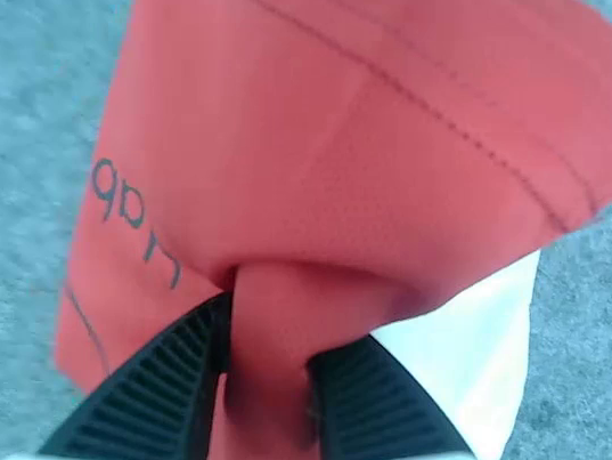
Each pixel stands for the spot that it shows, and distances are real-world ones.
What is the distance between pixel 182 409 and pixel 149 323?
0.197ft

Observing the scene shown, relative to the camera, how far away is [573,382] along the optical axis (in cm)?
21.9

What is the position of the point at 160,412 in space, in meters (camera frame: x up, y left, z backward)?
(-0.032, 0.026, -0.091)

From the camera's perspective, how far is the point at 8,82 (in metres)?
0.210

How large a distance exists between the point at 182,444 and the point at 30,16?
200 millimetres

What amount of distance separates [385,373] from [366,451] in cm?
2.0

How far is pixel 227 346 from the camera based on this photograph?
0.118m

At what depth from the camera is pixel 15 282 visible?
0.685 feet

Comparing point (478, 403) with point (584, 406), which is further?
point (584, 406)

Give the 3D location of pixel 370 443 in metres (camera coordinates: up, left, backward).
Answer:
(-0.035, -0.011, -0.086)

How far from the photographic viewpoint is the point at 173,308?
14.3cm

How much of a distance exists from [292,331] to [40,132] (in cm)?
16.0

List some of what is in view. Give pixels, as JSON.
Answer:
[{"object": "red shirt", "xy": [359, 121]}]

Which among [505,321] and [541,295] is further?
[541,295]

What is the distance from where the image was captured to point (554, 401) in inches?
8.59

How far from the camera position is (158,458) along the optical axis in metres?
0.082

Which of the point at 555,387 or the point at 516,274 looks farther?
the point at 555,387

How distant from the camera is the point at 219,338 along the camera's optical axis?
0.116m
